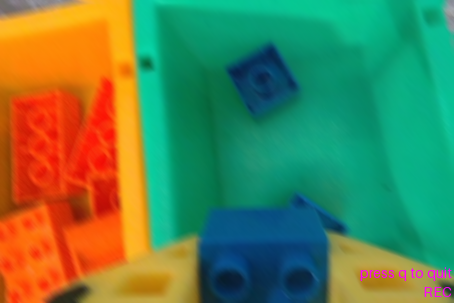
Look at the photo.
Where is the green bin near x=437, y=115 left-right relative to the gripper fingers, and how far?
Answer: right: 0.064 m
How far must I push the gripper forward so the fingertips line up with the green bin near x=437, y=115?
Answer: about 0.036 m
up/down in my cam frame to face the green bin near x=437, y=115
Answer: up
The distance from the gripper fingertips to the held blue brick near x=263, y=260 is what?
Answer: about 0.019 m
